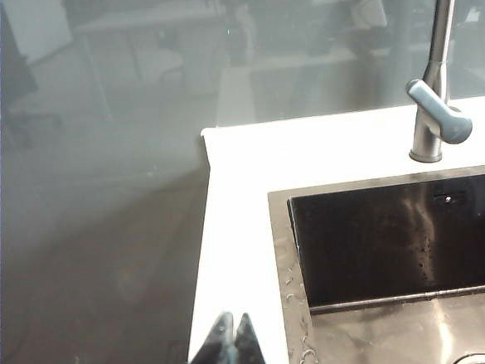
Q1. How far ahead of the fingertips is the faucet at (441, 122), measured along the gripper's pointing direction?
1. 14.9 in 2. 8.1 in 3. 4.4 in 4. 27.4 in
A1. 1

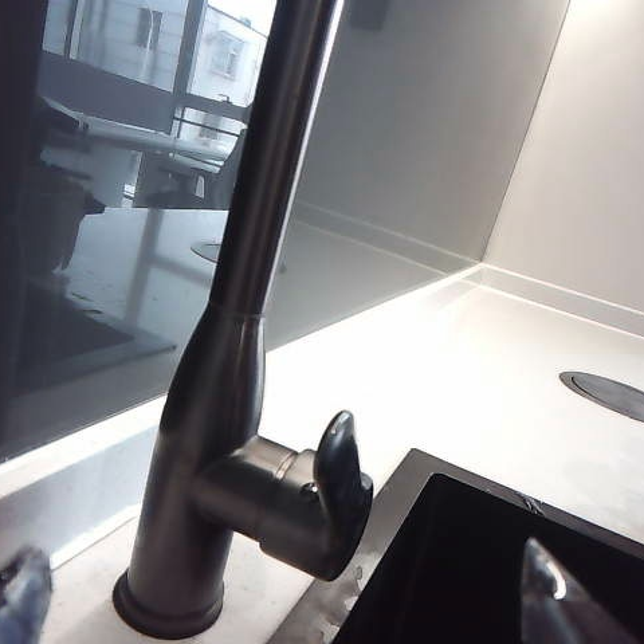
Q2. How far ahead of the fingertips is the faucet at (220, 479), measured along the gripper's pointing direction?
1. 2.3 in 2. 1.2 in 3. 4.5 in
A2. 3

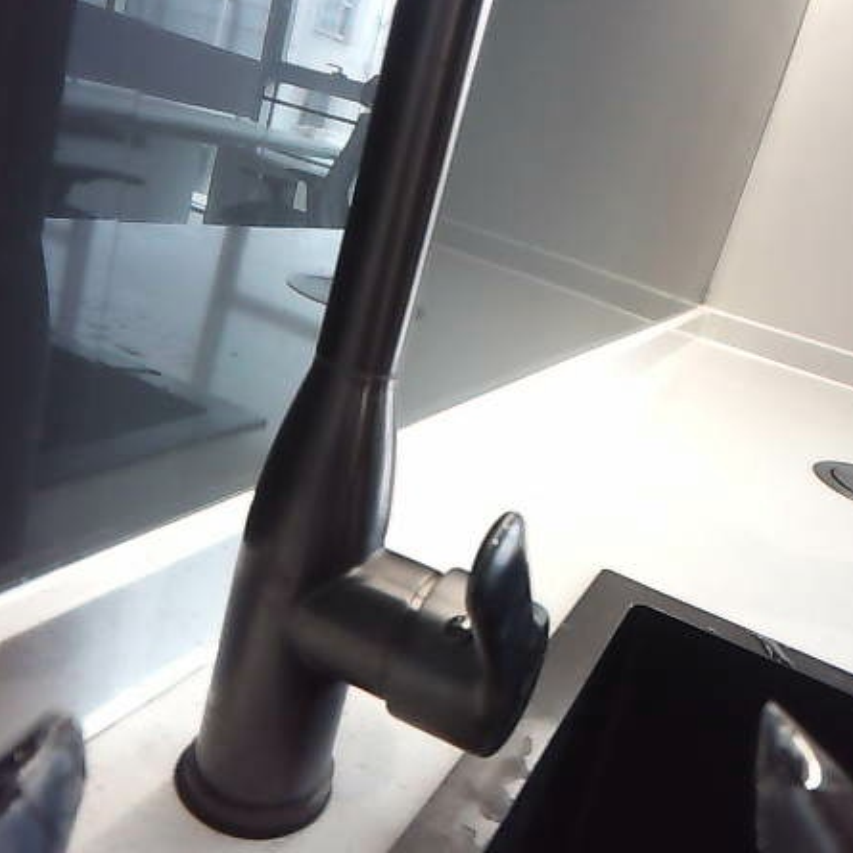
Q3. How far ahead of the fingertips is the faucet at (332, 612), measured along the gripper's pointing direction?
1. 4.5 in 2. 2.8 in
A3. 1

